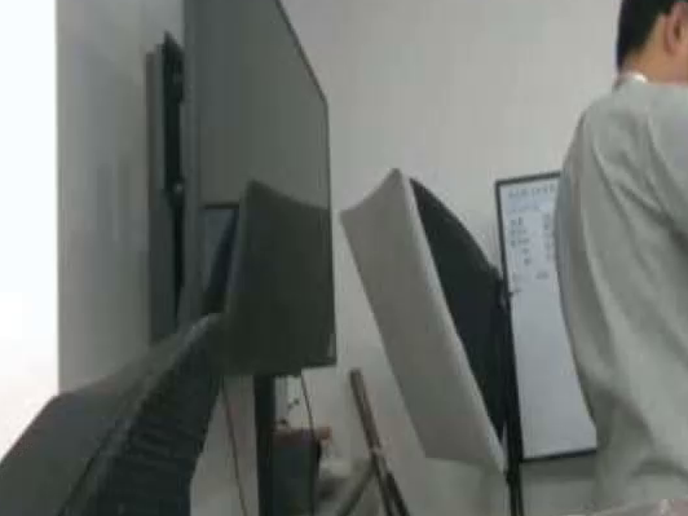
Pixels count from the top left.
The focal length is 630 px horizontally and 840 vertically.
What is the Euclidean distance between pixel (521, 56) and pixel (454, 161), in m?
Roughly 0.48 m in a straight line.
What's the distance from my viewpoint to pixel (669, 427), in m?
About 0.93 m from the camera.
what depth is pixel (426, 442) at
Give it in m.
Somewhere near 2.09 m.
Which is closest to the camera between pixel (410, 166) and pixel (230, 162)?
Closer: pixel (230, 162)
Range to pixel (454, 161), in m?
It's roughly 2.89 m from the lens.
Estimate how far from the lens pixel (340, 375) is. Give it in m.
2.89 m from the camera.
What's the straight distance from pixel (410, 166) over to pixel (426, 442), in m?
Somewhere around 1.16 m.
